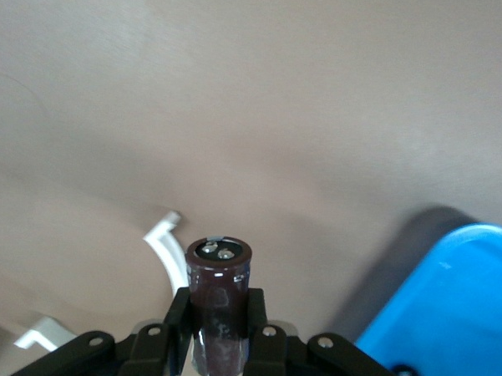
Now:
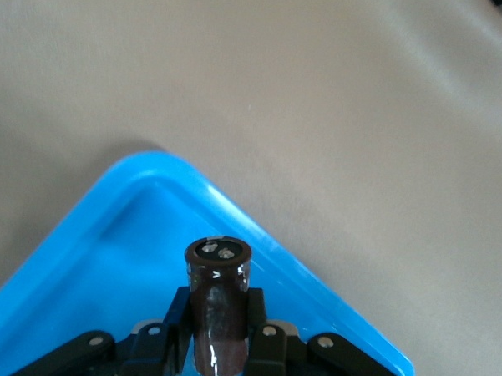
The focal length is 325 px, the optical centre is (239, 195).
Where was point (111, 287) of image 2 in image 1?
[422, 316]
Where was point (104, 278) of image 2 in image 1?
[417, 310]
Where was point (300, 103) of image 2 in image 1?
out of view
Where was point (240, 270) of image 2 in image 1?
moved
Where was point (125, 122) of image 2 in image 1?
[427, 197]
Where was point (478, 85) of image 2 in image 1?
out of view
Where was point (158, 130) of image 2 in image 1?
[453, 197]
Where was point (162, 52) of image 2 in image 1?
[454, 137]
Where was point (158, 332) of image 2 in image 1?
on the gripper
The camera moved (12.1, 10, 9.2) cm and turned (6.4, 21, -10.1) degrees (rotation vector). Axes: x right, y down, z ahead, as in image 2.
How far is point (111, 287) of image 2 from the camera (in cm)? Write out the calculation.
In image 1: (422, 316)
Lens distortion: small
Corrected for the turn = (422, 316) rotated by (-6.4, -21, 10.1) degrees = (268, 362)
Parallax in x = 268 - 111 = 157 px
Pixels from centre = 268 - 239 = 29 px
Depth = (focal length * move right - pixels from centre * move ahead) / parallax = (325 * 12.1 - 29 * 9.2) / 157 = (3932.5 - 266.8) / 157 = 3665.7 / 157 = 23.3 cm
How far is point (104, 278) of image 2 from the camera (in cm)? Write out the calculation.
In image 1: (417, 310)
Lens distortion: small
Corrected for the turn = (417, 310) rotated by (-6.4, -21, 10.1) degrees = (265, 356)
Parallax in x = 265 - 104 = 161 px
Pixels from centre = 265 - 239 = 26 px
Depth = (focal length * move right - pixels from centre * move ahead) / parallax = (325 * 12.1 - 26 * 9.2) / 161 = (3932.5 - 239.2) / 161 = 3693.3 / 161 = 22.9 cm
